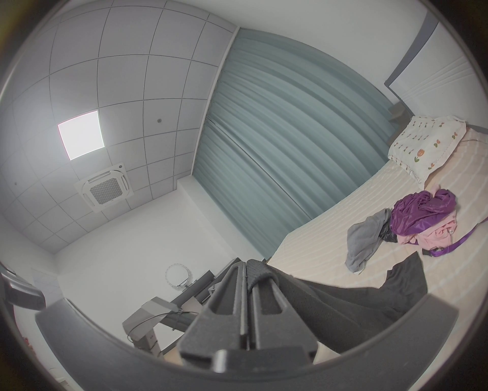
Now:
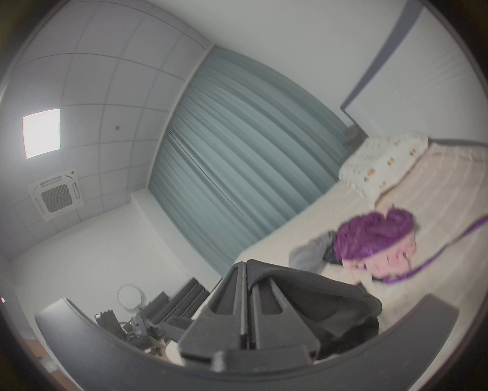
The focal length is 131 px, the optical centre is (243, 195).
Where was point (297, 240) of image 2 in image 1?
[349, 220]
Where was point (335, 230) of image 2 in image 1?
[391, 207]
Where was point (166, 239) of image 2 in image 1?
[212, 221]
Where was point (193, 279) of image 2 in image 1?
[237, 259]
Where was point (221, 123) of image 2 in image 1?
[262, 105]
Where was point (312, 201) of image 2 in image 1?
[360, 182]
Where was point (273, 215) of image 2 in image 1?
[320, 196]
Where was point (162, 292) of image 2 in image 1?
[208, 271]
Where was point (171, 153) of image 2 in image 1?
[213, 139]
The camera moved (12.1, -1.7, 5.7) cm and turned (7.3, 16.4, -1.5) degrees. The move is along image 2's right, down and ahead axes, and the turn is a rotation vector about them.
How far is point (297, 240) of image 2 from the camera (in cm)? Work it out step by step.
Same point in image 1: (349, 220)
Lens distortion: too large to triangulate
Estimated depth ≈ 83.8 cm
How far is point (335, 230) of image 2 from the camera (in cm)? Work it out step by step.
Same point in image 1: (391, 207)
Lens distortion: too large to triangulate
Estimated depth ≈ 57.6 cm
